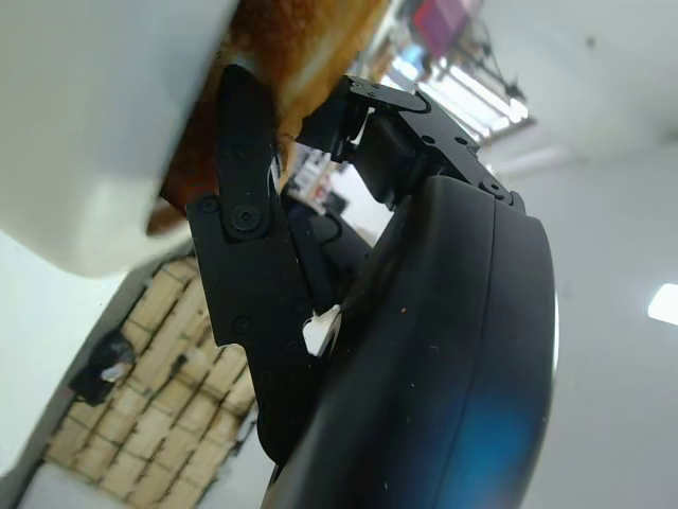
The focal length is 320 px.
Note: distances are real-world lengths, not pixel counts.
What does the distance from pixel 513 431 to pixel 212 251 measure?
6.9cm

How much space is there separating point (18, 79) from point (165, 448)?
3016 mm

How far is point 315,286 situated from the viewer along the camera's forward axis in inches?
3.03

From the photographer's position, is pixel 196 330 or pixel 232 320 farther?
pixel 196 330

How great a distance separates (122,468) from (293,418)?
3117 mm

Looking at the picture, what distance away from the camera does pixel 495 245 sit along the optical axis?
0.068 metres

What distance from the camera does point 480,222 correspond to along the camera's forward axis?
0.070 meters

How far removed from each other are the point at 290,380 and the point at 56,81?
0.078m

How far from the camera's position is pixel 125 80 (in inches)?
2.55

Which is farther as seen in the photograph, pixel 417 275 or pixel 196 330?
pixel 196 330

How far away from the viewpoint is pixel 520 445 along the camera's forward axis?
0.053 metres

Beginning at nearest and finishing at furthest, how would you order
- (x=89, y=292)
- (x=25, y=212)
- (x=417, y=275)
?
(x=417, y=275)
(x=25, y=212)
(x=89, y=292)

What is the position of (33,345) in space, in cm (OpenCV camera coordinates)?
(-35.6, 11.6, 37.7)

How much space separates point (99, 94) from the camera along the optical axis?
2.55 inches

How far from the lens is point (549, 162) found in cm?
315.0

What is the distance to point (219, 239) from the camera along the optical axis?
0.076 m

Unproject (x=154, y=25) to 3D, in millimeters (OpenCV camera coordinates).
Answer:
(-33, -43, 60)
